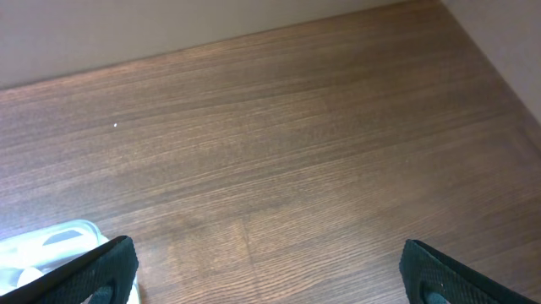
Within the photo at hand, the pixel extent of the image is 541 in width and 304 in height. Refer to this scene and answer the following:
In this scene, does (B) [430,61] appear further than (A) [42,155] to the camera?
Yes

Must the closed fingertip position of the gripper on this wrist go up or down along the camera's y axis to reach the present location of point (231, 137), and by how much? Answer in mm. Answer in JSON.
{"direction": "up", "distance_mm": 54}

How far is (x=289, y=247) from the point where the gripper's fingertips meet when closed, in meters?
0.26

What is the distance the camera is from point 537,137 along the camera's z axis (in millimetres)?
423

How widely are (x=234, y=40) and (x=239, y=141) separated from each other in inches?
7.39

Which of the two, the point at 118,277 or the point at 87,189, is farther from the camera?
the point at 87,189

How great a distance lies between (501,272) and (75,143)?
0.58 m

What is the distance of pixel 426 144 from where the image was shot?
1.328ft

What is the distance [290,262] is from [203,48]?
350 millimetres

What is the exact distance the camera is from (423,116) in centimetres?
42.4

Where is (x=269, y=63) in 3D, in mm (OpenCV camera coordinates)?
(2, -141, 443)

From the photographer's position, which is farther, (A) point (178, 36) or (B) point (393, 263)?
(A) point (178, 36)

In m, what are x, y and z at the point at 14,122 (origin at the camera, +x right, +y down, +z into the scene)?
(-0.350, -0.039, 0.375)

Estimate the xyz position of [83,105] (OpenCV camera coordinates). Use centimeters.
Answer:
(-26.7, -6.5, 39.2)

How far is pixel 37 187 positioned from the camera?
0.34m

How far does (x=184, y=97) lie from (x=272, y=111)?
0.13m

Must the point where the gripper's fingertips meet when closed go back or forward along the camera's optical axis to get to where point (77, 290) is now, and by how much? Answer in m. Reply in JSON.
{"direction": "back", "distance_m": 0.028}

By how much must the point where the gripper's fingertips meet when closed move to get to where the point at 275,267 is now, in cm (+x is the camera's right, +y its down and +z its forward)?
(0.9, 10.4, 23.1)

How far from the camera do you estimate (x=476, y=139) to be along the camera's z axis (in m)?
0.41

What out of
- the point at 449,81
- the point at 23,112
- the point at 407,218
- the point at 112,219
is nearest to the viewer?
the point at 112,219

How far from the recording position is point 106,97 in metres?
0.40

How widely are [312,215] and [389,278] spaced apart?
11.7cm

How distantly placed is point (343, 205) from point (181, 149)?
0.23m

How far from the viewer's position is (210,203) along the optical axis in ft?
1.15

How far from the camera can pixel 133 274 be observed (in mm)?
94

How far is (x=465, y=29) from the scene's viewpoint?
19.89 inches

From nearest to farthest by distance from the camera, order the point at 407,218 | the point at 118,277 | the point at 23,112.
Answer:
the point at 118,277
the point at 407,218
the point at 23,112
